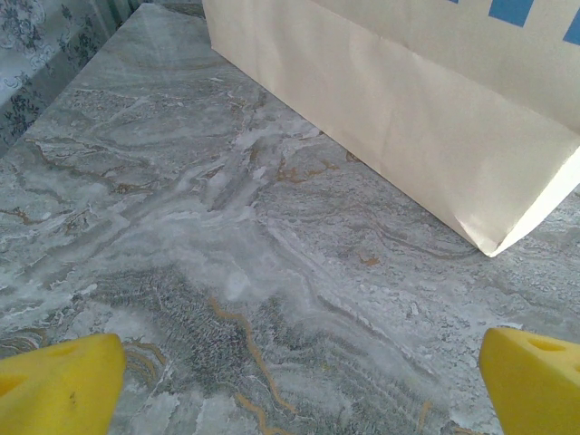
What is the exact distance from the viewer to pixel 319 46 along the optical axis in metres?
0.19

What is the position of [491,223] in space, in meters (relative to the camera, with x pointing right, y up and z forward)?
(0.089, -0.002, 0.159)

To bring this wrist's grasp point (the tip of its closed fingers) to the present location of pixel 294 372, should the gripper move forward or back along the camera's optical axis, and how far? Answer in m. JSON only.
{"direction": "forward", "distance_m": 0.053}

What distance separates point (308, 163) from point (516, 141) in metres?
0.12

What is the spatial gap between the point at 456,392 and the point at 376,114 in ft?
0.44

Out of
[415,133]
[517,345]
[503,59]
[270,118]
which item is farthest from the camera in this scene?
[270,118]

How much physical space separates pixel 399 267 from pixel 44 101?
36.4 centimetres

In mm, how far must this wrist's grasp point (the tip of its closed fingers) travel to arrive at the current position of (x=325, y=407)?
60

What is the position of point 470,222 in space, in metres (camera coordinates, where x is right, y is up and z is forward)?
(0.084, -0.002, 0.169)

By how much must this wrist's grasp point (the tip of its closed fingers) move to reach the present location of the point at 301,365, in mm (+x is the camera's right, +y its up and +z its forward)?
(2, -26, 54)

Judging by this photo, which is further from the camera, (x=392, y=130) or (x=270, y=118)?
(x=270, y=118)

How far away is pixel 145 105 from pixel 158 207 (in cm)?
10.5

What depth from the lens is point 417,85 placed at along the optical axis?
6.06 inches

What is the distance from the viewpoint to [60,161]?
0.759 feet

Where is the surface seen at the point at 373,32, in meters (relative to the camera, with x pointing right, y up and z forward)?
(0.035, 0.083, 0.158)

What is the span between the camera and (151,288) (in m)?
0.17

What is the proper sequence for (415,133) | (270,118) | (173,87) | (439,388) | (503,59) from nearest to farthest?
(503,59), (439,388), (415,133), (270,118), (173,87)

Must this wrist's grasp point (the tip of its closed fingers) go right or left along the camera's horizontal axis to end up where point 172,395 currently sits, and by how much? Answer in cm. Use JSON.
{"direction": "left", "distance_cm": 5.0}

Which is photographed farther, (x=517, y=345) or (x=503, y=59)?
(x=503, y=59)

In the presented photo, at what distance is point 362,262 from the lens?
6.92 inches

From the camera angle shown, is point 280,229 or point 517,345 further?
point 280,229

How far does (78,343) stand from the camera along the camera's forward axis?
8.3 cm

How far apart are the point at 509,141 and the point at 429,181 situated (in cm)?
4.9

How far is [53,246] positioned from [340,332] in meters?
0.16

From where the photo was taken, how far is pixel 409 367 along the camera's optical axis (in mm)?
145

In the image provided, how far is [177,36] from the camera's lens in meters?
0.33

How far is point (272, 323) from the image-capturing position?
15.9 cm
